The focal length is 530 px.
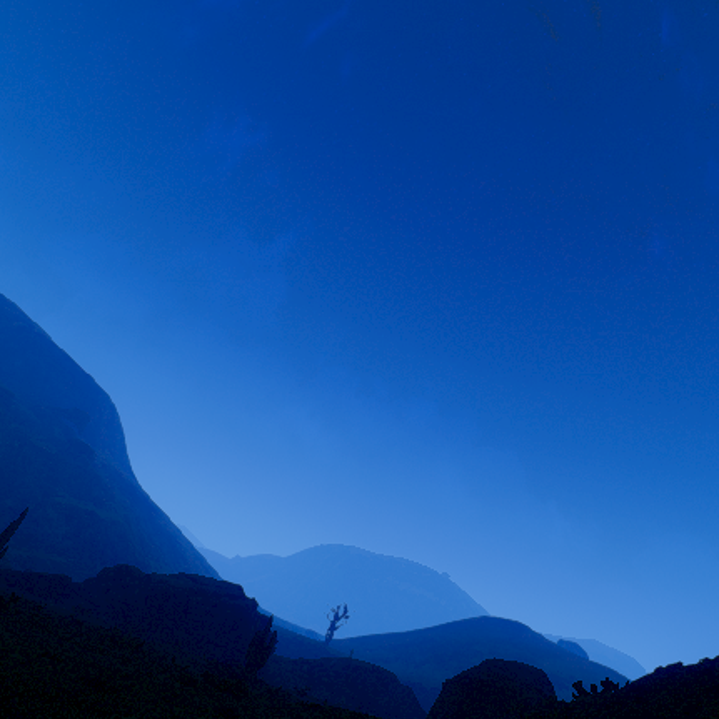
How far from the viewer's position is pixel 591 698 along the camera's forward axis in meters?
15.2

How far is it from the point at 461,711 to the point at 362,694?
2537cm

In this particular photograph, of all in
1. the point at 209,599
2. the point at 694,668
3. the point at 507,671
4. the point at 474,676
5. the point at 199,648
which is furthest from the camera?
the point at 209,599

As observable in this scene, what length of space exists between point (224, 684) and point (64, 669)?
20.7 feet

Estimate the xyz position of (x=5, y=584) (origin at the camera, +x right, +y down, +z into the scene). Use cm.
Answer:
(-2181, 1389, 3625)

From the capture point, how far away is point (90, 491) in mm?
82665

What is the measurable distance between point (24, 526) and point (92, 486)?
53.1ft

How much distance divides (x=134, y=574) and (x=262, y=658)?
66.1ft

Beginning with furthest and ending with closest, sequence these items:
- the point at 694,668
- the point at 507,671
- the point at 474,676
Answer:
the point at 507,671 > the point at 474,676 > the point at 694,668

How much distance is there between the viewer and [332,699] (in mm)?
42851

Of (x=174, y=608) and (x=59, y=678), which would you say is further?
(x=174, y=608)

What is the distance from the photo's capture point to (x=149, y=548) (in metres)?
84.3

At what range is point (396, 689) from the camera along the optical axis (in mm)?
47120

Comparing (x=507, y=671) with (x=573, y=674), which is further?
(x=573, y=674)

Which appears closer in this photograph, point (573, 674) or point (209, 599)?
point (209, 599)

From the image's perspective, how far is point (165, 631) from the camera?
37630 mm

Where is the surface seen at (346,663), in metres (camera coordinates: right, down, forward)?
(-0.91, 26.41, 48.85)

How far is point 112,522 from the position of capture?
77395mm

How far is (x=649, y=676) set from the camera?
13.2 meters

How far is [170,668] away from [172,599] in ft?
70.1

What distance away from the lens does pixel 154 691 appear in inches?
458

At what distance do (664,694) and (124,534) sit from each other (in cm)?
7826

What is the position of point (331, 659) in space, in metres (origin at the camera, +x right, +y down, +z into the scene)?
(-2.26, 26.57, 49.79)
